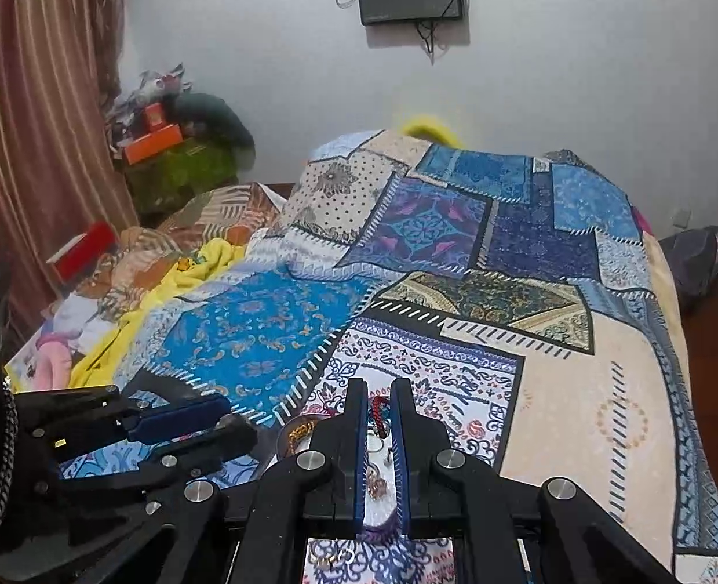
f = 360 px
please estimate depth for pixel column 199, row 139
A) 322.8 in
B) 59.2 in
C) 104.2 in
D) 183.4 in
B)
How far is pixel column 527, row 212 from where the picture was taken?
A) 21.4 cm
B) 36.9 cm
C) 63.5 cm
C)
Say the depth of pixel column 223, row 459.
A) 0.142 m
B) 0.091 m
A)
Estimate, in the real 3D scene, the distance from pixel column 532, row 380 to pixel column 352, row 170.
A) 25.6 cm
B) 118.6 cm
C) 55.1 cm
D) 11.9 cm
C)
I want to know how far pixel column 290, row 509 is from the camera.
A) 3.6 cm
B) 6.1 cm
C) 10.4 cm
B)
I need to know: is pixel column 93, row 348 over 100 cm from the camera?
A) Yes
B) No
B)
